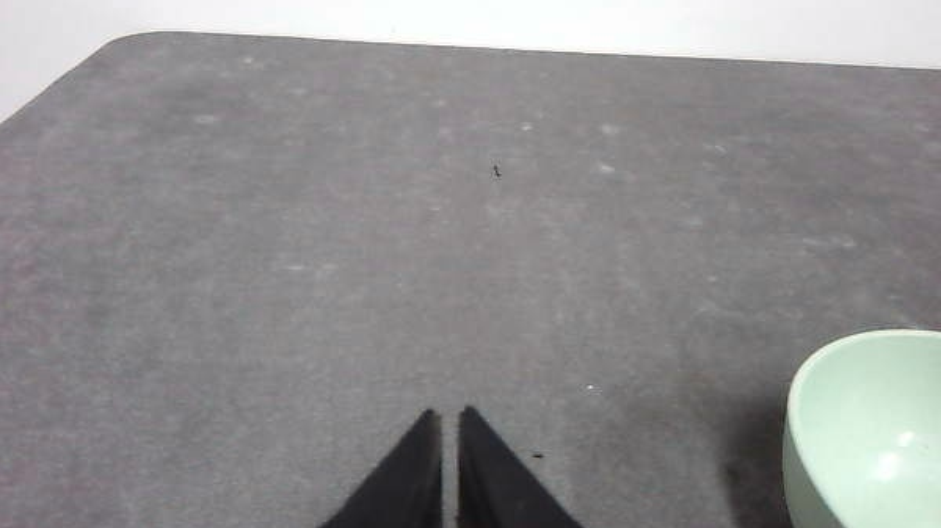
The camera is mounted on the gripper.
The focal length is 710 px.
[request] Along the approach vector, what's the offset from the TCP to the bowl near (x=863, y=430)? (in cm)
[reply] 11.5 centimeters
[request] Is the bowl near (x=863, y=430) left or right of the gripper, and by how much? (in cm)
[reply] 14.8 centimeters right
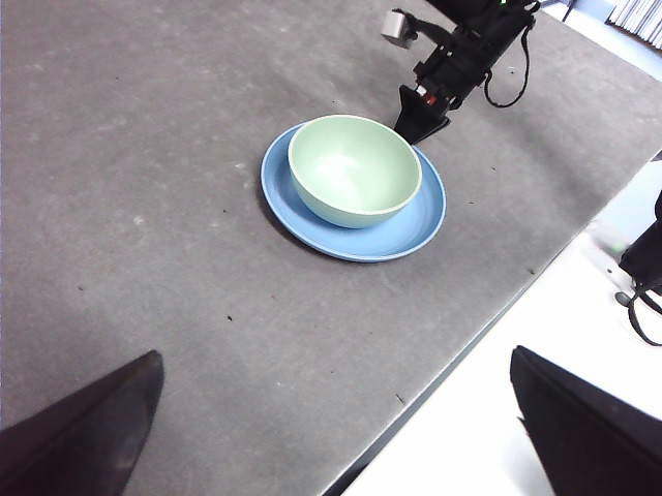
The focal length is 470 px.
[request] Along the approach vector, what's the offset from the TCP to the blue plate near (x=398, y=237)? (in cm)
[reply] 35.6 centimeters
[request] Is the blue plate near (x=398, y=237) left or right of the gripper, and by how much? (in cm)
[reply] 6.1 centimeters right
